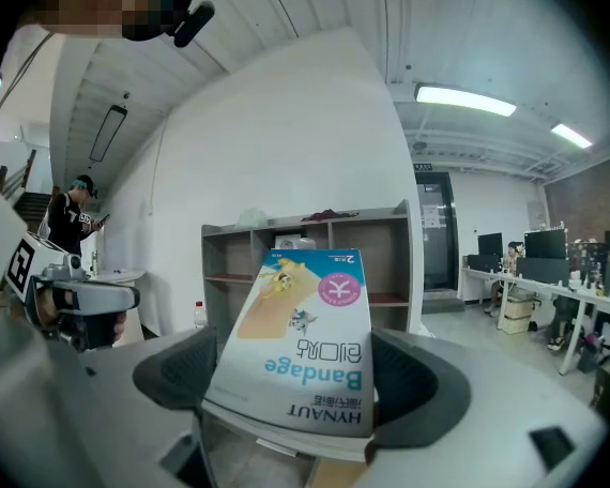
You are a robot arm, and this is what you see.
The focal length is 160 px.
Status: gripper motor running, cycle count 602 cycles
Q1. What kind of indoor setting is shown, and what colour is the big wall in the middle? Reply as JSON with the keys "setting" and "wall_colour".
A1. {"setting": "office or workspace", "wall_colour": "white"}

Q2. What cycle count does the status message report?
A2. 602 cycles

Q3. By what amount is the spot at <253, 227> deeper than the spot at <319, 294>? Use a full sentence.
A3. The extra depth of the spot at <253, 227> over the spot at <319, 294> is 518 mm.

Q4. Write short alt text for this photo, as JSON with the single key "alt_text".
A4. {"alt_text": "A gripper's two dark jaws around a Hynaut bandage box, with a grey shelf unit and desks in the background"}

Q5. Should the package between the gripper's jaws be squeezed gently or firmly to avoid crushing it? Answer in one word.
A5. Gently

